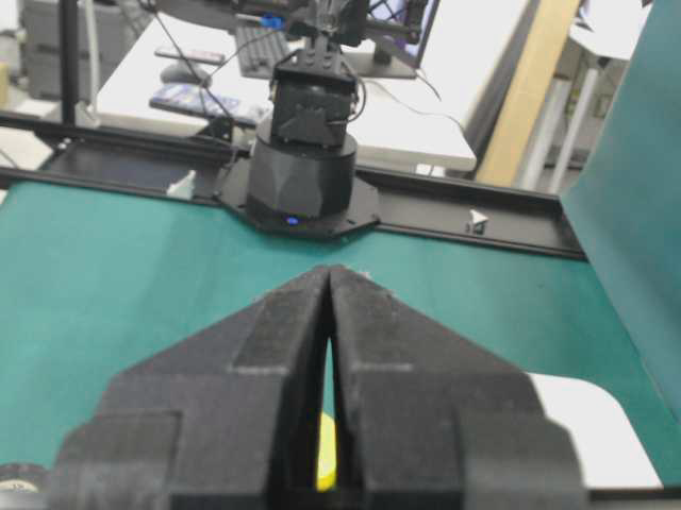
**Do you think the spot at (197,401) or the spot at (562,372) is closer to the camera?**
The spot at (197,401).

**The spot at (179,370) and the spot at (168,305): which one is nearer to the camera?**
The spot at (179,370).

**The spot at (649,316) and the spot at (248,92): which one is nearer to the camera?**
The spot at (649,316).

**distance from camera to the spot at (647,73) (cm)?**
73.8 cm.

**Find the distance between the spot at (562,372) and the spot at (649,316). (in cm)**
10.9 cm.

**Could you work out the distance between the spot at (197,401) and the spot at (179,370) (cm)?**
1.0 cm.

